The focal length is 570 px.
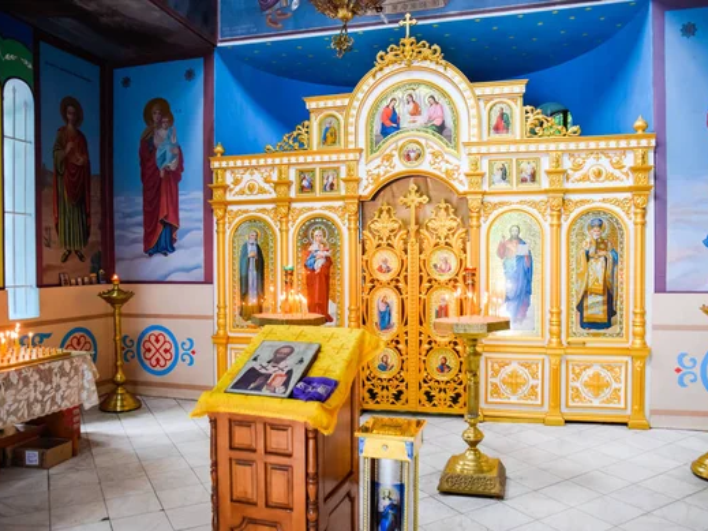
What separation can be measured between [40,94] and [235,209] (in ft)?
9.40

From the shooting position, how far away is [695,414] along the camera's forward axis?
21.4ft

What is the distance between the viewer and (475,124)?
7031 millimetres

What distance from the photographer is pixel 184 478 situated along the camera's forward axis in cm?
521

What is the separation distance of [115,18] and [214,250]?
126 inches

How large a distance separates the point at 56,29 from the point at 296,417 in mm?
6999

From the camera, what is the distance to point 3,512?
4548 millimetres

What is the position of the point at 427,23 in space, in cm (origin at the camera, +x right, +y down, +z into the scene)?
(95, -311, 728)

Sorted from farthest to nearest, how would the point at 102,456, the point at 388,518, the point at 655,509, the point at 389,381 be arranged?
1. the point at 389,381
2. the point at 102,456
3. the point at 655,509
4. the point at 388,518

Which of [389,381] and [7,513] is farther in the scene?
[389,381]

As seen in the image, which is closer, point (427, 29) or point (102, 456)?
point (102, 456)

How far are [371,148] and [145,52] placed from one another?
12.2 feet

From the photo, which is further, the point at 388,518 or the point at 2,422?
the point at 2,422

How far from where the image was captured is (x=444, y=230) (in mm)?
7209

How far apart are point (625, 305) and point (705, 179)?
5.60 feet

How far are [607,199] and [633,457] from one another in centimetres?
294

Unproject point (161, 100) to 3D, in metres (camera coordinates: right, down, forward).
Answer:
(-2.81, -2.42, 8.38)

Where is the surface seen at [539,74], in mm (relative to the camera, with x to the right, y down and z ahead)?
(2885, -2968, 8735)

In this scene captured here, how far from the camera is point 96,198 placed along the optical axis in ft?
27.7

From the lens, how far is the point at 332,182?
7570 mm

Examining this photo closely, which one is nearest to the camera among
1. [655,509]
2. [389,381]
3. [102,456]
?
[655,509]

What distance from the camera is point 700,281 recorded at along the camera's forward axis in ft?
21.3

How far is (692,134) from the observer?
6517mm
